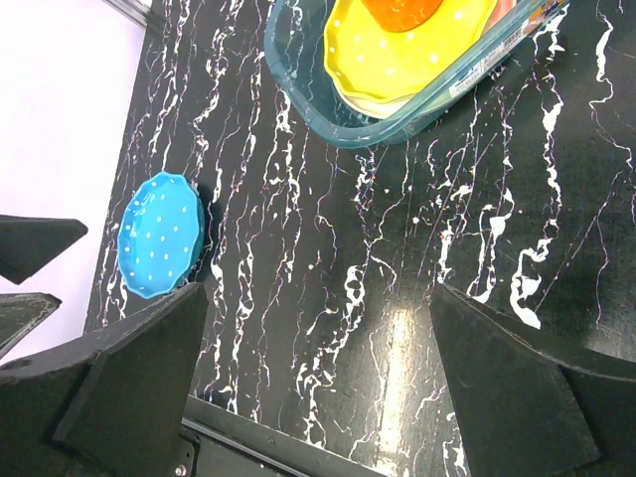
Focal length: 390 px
**Which object, the blue disc near (161, 236) or pixel (392, 292), has more distance to the camera?**
The blue disc near (161, 236)

**Checking: how far is pixel (388, 219) from my camera right now, in cm?**
Approximately 42.5 centimetres

**Is it the case that pixel (317, 447) lies farther from the camera than pixel (513, 152)? (Y/N)**
Y

**Is it the case that pixel (359, 178) is closer to the camera than pixel (293, 124)? (Y/N)**
Y

**How far from pixel (392, 292) is the blue disc near (161, 236), in cm?**
Approximately 39.0 centimetres

**Tell me the distance from the camera to pixel (442, 55). Answer in cm.**
Approximately 39.9 centimetres

